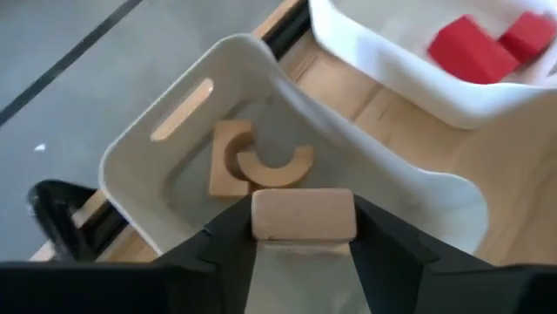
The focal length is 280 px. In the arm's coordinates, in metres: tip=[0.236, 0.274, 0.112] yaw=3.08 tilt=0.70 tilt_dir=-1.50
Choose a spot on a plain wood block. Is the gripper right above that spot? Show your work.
Plain wood block: at (302, 215)
Going straight down, the gripper lands at: (306, 209)
Offset right in the picture ≈ -0.001 m
Offset up in the picture ≈ -0.006 m
Picture right, in the arm's axes = (cos(yaw), sin(yaw)) = (cos(3.08), sin(3.08)) = (-0.998, 0.062)
Picture up, in the arm's axes = (-sin(yaw), cos(yaw)) = (-0.062, -0.998)
Move = offset right × picture right + offset up × picture up = -0.001 × (-0.998, 0.062) + (-0.006) × (-0.062, -0.998) = (0.001, 0.006) m
Goal = tip + move = (0.236, 0.274) + (0.001, 0.006) = (0.237, 0.280) m
Length of the move = √(0.001² + 0.006²) = 0.006 m
Lined up (within 0.02 m)? 0.006 < 0.02, so yes
